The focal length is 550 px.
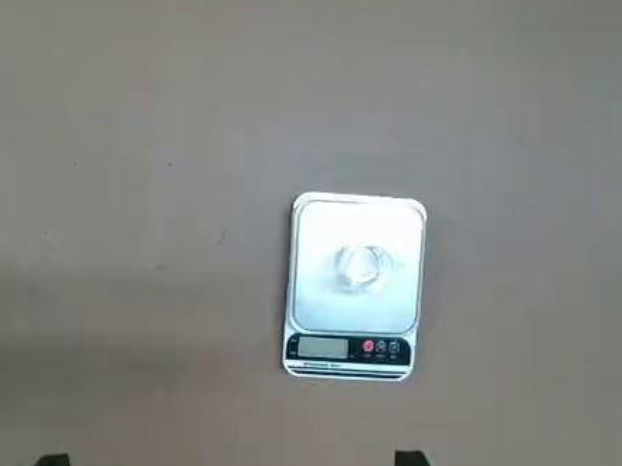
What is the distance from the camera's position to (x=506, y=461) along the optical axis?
0.65 m

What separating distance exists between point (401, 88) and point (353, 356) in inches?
11.85

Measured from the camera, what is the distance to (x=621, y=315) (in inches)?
26.01

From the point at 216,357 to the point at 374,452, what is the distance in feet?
0.70

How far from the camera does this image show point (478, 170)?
63.7 centimetres

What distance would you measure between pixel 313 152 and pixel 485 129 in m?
0.20

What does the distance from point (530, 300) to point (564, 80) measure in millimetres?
252

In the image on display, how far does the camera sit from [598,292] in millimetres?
657

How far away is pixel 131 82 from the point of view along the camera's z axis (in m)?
0.59

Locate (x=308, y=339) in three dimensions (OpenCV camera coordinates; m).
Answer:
(-0.004, 0.117, 0.597)

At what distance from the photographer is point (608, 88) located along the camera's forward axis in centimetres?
65.4

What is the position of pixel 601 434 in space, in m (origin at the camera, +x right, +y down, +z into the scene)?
(0.343, 0.239, 0.660)

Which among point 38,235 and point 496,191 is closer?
point 38,235

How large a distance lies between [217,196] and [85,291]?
180 mm

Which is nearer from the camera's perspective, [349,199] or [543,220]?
[349,199]

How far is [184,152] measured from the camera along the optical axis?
0.60 meters

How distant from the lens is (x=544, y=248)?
2.127 feet

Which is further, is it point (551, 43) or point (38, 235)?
point (551, 43)

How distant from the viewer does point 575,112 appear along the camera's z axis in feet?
2.13

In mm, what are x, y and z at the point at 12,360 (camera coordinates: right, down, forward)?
(-332, 142, 577)

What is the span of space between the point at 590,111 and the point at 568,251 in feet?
0.53
